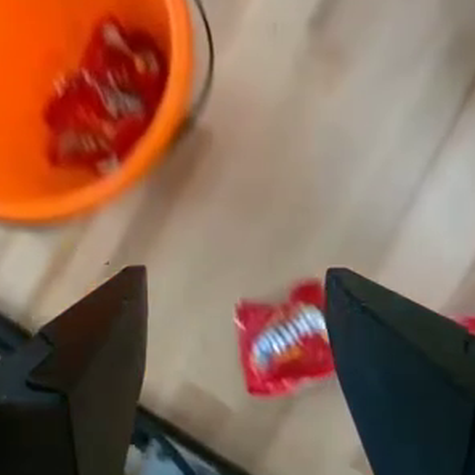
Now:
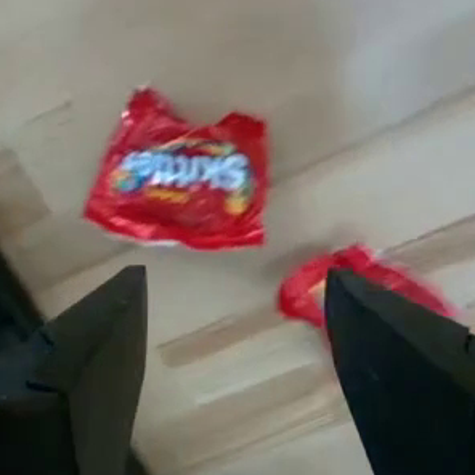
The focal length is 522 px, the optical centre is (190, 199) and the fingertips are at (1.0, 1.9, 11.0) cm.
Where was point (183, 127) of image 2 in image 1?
[273, 310]
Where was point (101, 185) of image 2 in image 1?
[249, 370]
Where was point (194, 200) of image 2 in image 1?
[305, 347]
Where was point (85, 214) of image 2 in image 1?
[251, 393]
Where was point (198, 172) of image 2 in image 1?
[295, 330]
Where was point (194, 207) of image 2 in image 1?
[308, 351]
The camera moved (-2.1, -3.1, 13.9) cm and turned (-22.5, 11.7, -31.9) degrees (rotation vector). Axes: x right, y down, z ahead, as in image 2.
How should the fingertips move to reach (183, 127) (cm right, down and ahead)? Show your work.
Same point in image 1: (273, 310)
Lens distortion: small
Without the rotation = (273, 310) rotated by (22.5, -11.7, 31.9) degrees = (156, 110)
Shift in x = 156 − 183 = -27 px
Pixels from centre = 156 − 190 = -34 px
Depth = (focal length × move right − pixels from centre × move ahead) ÷ shift = (522 × (-2.1) − (-34) × 13.9) ÷ (-27) = (-1096.2 − (-472.6)) ÷ (-27) = -623.6 ÷ (-27) = 23.1 cm
Right of the camera = (x − centre x) × depth ÷ focal length = (183 − 190) × 23.1 ÷ 522 = -0.3 cm
Down from the camera = (y − centre y) × depth ÷ focal length = (127 − 199) × 23.1 ÷ 522 = -3.2 cm
From the fingertips = (right, down, depth) − fingertips = (-0.3, -3.2, 23.1) − (1.0, 1.9, 11.0) = (-1.3, -5.1, 12.1) cm
Between the fingers? no
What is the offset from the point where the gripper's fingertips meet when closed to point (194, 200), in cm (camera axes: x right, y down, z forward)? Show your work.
Same point in image 1: (305, 347)
Lens distortion: small
Without the rotation = (305, 347) rotated by (22.5, -11.7, 31.9) degrees = (163, 154)
Shift in y = 154 − 200 = -46 px
Pixels from centre = 154 − 199 = -45 px
Depth = (focal length × move down − pixels from centre × move ahead) ÷ shift = (522 × (-3.1) − (-45) × 13.9) ÷ (-46) = (-1618.2 − (-625.5)) ÷ (-46) = -992.7 ÷ (-46) = 21.6 cm
Right of the camera = (x − centre x) × depth ÷ focal length = (194 − 190) × 21.6 ÷ 522 = 0.2 cm
Down from the camera = (y − centre y) × depth ÷ focal length = (200 − 199) × 21.6 ÷ 522 = 0.0 cm
From the fingertips = (right, down, depth) − fingertips = (0.2, 0.0, 21.6) − (1.0, 1.9, 11.0) = (-0.8, -1.9, 10.6) cm
Between the fingers? no
